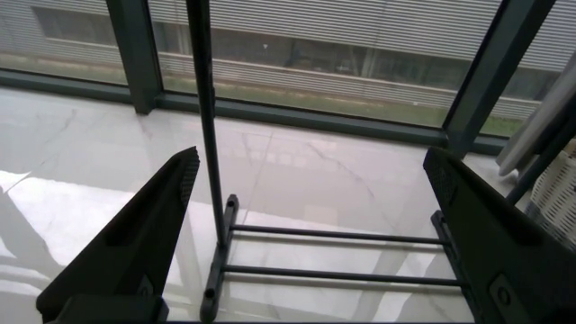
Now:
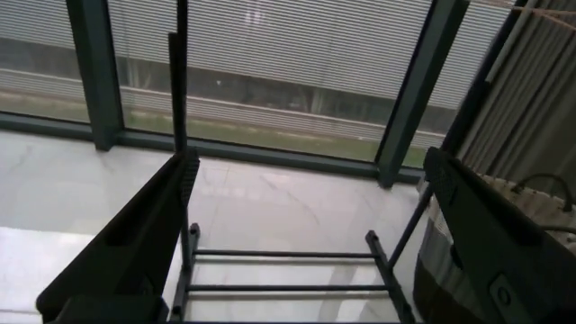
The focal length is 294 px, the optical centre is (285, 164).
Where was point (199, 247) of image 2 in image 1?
[237, 221]
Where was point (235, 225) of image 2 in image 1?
[277, 198]
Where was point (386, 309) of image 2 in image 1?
[457, 308]
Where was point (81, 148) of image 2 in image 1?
[121, 111]
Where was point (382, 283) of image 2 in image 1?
[454, 277]
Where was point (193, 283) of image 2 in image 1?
[228, 262]
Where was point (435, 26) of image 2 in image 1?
out of view
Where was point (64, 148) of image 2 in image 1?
[105, 112]
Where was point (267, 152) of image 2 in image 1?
[315, 116]
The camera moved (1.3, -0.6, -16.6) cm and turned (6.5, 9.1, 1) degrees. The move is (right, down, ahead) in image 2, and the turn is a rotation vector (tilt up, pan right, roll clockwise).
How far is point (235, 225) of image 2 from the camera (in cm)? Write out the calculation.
Match in image 1: (277, 198)
Lens distortion: small
Without the rotation = (277, 198) rotated by (-6.5, -9.1, -1) degrees = (230, 234)
Parallax in y = 234 - 225 = 9 px, too small to triangulate
Depth: about 117.3 cm
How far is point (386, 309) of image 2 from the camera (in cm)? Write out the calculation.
Match in image 1: (457, 308)
Lens distortion: small
Without the rotation = (457, 308) rotated by (-6.5, -9.1, -1) degrees = (410, 336)
Parallax in y = 336 - 309 = 27 px
Pixels from centre = 336 - 164 = 172 px
Depth = (focal length * move down - pixels from centre * move ahead) / parallax = (294 * (-0.6) - 172 * (-16.6)) / 27 = (-176.4 - (-2855.2)) / 27 = 2678.8 / 27 = 99.2 cm
